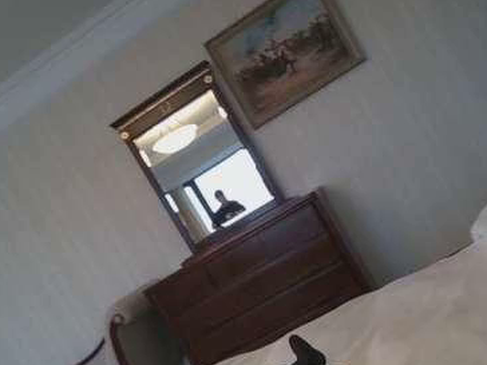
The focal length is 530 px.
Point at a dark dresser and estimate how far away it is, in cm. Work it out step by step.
Position in the image: (284, 269)
Opposite edges: (171, 329), (341, 237)
Size in pixels = √((341 − 171)² + (329 − 237)²) = 193 px
Actual size ≈ 113.4 cm
Depth = focal length × actual size / size in pixels = 530 × 113.4 / 193 = 311.4 cm
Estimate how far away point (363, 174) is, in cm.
325.1
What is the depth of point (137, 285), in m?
3.58
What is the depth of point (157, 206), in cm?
346.2
